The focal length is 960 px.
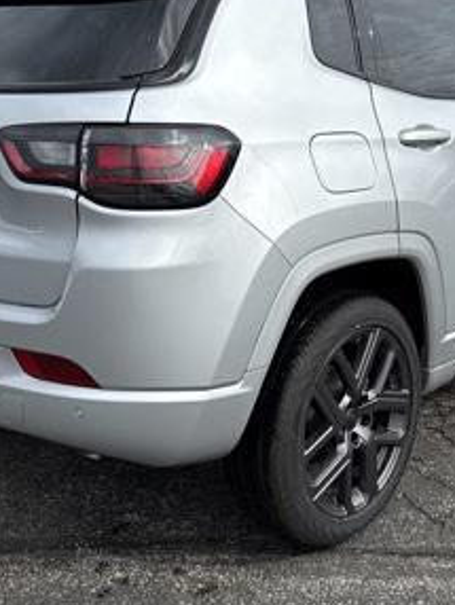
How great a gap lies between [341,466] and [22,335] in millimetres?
1092

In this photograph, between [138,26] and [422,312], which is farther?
[422,312]

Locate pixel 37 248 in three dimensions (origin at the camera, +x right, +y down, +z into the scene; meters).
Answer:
(-0.48, -0.14, 2.43)

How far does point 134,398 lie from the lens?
7.94 feet

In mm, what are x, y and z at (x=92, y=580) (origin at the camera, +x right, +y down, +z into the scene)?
(-402, 828, 2902)

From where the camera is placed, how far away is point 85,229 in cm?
235

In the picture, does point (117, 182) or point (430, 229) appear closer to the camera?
point (117, 182)

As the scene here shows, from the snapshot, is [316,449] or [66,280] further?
[316,449]

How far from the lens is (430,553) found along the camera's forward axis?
9.88 feet

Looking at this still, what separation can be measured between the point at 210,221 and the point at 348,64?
2.63 ft

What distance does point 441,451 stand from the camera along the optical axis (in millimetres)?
3740

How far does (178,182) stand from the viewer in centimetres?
233

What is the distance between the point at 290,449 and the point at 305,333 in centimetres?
34

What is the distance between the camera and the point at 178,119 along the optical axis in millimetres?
2324

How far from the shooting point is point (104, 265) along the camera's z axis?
2.32 metres

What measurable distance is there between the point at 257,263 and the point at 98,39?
720mm

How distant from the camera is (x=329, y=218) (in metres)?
2.65

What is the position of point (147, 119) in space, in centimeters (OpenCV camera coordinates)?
(-19, -44, 231)

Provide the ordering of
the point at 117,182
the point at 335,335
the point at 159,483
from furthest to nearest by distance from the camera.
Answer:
the point at 159,483
the point at 335,335
the point at 117,182

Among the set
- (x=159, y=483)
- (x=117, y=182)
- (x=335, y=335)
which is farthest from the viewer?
(x=159, y=483)

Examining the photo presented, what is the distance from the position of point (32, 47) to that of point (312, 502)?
1528mm

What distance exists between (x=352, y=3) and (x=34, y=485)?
6.52 ft

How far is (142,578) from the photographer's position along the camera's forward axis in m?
2.91
